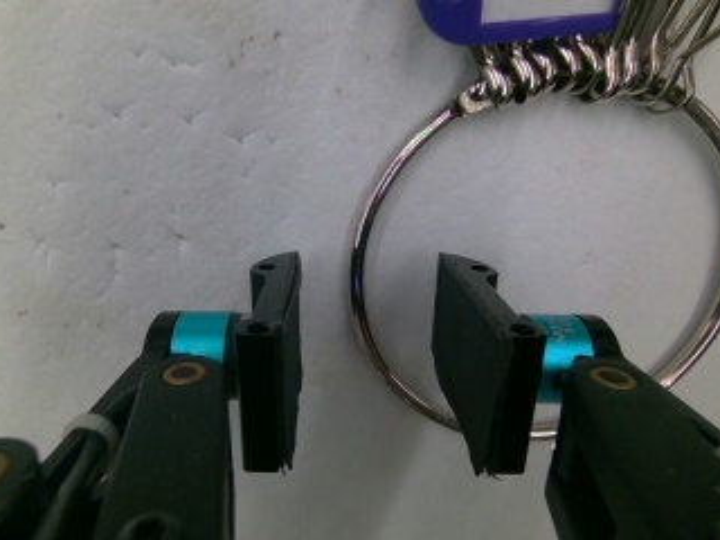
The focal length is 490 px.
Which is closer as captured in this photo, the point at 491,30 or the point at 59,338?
the point at 491,30

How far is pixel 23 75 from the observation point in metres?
0.09

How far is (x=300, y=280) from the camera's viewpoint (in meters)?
0.11

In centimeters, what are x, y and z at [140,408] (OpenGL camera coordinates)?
(-2.7, -1.7, -5.8)

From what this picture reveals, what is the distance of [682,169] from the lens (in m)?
0.11

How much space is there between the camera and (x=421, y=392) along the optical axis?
0.393 feet

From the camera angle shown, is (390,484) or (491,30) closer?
(491,30)

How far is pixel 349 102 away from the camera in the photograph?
101 mm

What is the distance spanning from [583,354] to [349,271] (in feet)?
0.16

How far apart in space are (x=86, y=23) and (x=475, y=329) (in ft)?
0.31

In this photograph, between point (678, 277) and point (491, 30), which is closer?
point (491, 30)

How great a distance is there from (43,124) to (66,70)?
0.47 inches

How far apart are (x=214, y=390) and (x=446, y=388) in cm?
4.5

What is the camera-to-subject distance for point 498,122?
0.11 m

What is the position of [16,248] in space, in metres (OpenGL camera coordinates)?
(-0.075, 0.005, -0.101)

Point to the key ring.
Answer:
(550, 259)

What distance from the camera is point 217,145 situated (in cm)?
10.1

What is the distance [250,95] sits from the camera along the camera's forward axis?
9.9 cm
